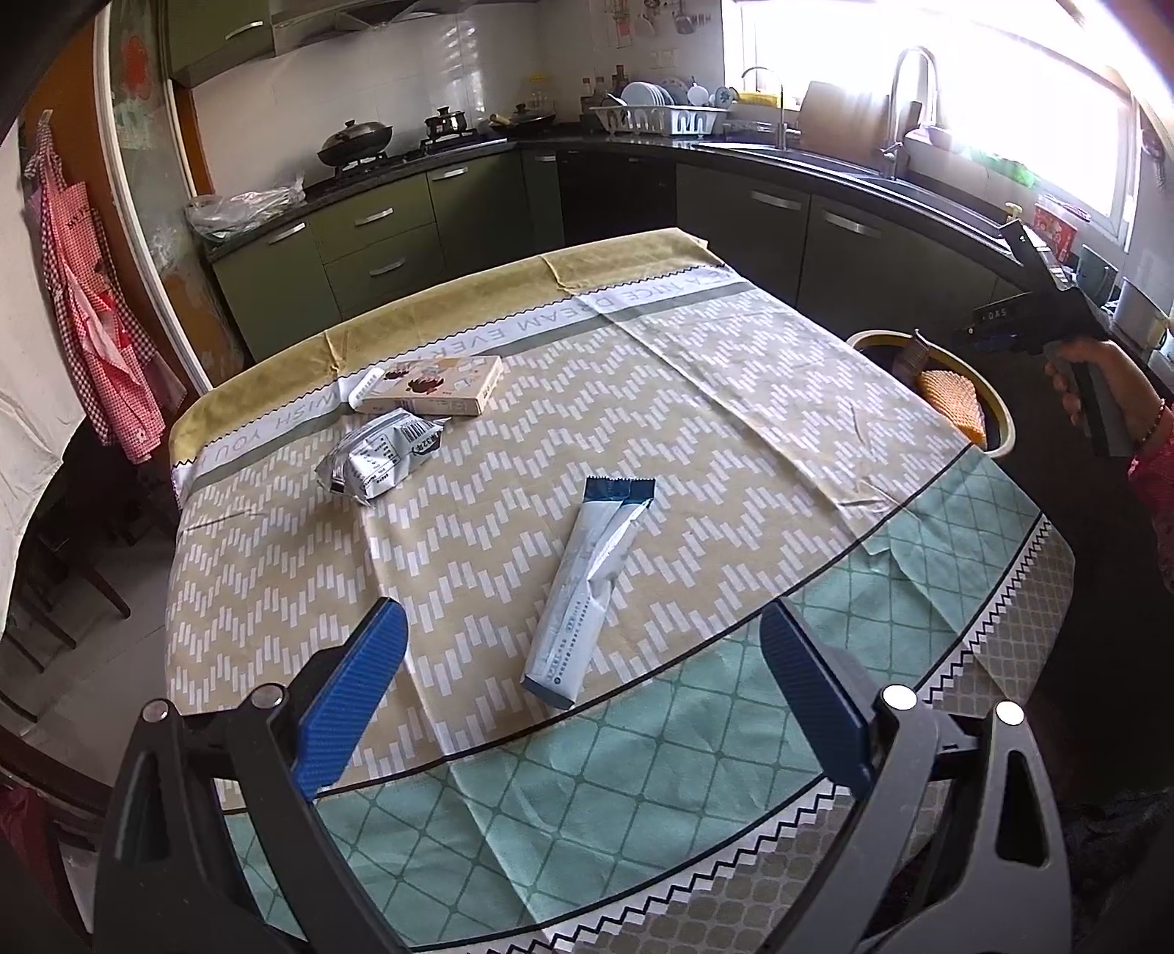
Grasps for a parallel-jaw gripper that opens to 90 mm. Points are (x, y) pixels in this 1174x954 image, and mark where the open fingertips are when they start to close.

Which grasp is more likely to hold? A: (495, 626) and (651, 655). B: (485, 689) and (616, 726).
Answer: A

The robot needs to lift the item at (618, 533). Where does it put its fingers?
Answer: [[539, 572], [643, 586]]

